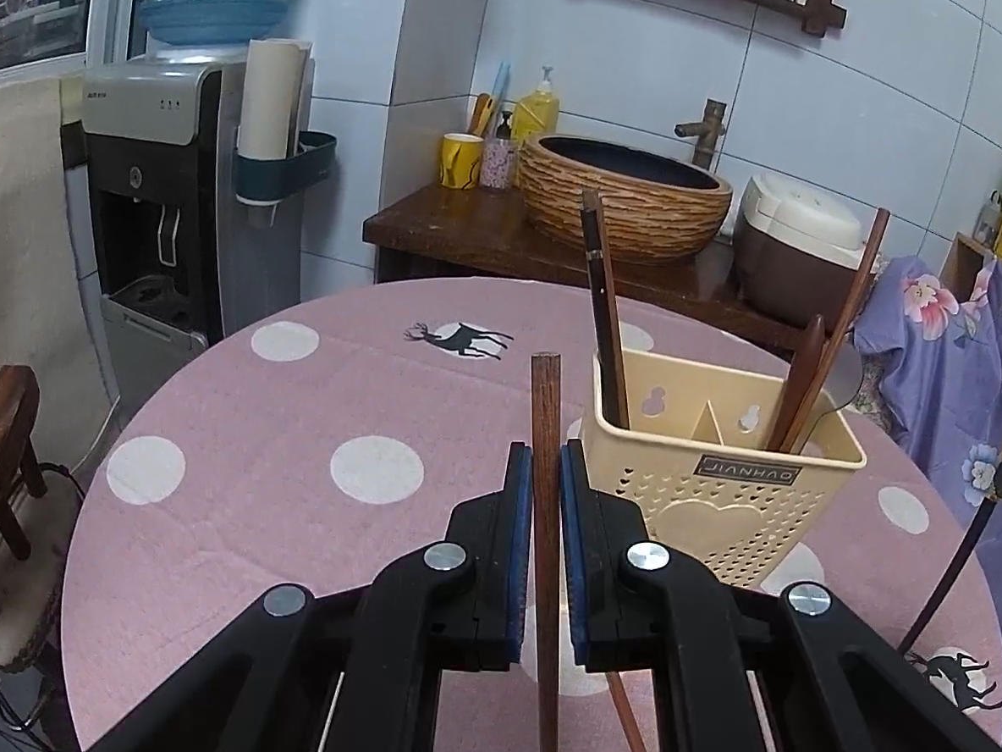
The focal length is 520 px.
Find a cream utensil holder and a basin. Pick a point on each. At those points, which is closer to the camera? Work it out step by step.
Cream utensil holder: pixel (730, 503), depth ≈ 22.7 cm
Basin: pixel (664, 208), depth ≈ 75.1 cm
Depths: 22.7 < 75.1
Closer: cream utensil holder
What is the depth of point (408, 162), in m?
0.908
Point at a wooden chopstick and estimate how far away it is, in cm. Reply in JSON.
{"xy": [547, 682], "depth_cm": 11.5}
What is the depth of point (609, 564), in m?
0.075
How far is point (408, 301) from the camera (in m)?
0.589
